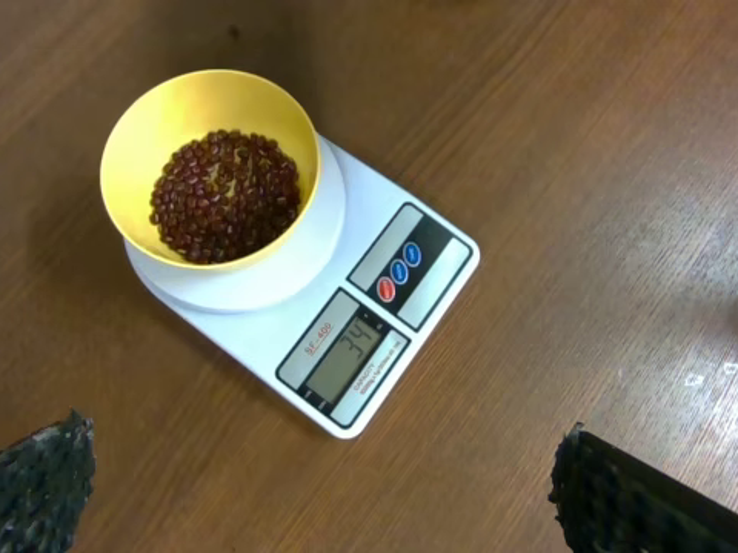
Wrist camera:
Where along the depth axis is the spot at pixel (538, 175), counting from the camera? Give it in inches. Looks like 14.5 in.
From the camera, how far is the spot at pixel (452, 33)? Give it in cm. That's 40.4 cm.
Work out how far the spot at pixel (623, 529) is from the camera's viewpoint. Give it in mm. About 83 mm from the camera.
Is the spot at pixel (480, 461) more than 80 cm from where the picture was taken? nope
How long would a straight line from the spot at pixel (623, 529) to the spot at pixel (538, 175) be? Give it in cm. Estimated: 31.9 cm.
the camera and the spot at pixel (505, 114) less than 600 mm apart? yep
